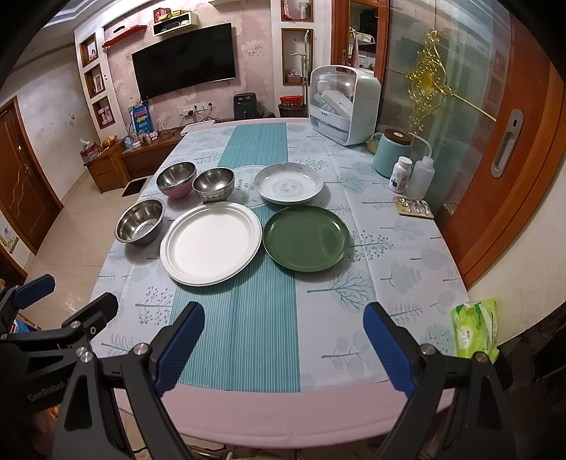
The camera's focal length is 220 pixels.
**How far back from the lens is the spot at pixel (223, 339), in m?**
The camera is 0.320 m from the spot at pixel (223, 339).

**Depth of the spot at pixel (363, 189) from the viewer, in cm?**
The camera is 55.5 cm from the spot at pixel (363, 189).

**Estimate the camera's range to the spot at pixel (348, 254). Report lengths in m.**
It's 0.422 m away.

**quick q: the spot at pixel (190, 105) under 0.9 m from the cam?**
no

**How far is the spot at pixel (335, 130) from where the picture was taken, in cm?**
The camera is 70.2 cm from the spot at pixel (335, 130).

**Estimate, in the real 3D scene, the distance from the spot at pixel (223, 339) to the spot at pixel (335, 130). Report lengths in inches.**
My estimate is 29.5 in.

